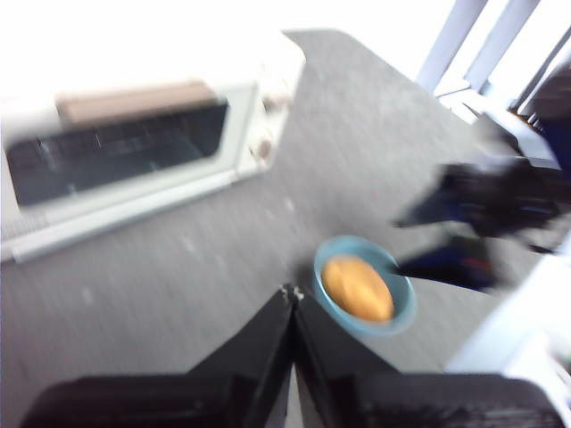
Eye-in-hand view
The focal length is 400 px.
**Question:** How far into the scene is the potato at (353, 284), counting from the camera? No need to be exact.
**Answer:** 47 centimeters

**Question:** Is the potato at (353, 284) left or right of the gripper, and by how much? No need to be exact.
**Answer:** 7 centimeters to the right

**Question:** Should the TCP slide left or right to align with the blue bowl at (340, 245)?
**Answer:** right

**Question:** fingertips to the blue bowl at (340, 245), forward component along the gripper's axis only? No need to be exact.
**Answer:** 36 centimeters

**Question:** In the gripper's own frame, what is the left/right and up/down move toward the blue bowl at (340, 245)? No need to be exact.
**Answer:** 6 centimeters to the right and 14 centimeters down

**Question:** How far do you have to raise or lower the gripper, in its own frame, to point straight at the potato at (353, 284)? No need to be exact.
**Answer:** 17 centimeters down

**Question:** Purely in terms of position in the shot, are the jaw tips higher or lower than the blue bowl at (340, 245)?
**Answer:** lower

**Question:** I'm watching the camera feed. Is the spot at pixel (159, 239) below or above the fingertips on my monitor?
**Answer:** above

